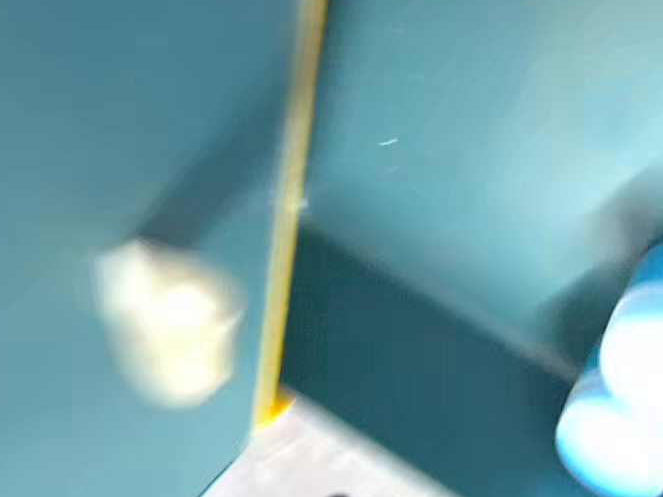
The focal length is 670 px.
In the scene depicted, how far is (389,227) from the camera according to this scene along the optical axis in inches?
9.58

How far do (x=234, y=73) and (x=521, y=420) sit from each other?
0.142m

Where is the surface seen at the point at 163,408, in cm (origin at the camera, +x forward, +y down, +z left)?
(15.4, 2.9, 3.1)

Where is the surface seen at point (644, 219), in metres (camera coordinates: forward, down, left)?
(0.178, -0.007, -0.089)

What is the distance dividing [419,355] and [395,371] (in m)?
0.011

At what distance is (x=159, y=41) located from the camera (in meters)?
0.102

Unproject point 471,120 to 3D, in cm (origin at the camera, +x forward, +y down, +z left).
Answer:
(19.8, -3.6, -4.2)

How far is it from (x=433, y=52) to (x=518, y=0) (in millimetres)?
32

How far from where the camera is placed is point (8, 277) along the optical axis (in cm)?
10.7

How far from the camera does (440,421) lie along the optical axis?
20.6cm

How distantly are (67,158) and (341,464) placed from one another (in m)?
0.276

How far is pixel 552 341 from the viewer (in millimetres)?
222

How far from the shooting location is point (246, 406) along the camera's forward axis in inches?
7.26

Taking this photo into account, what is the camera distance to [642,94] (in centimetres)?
16.0

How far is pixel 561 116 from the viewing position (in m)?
0.179

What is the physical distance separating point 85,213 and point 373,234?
0.148 metres

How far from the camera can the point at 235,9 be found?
10.8 centimetres
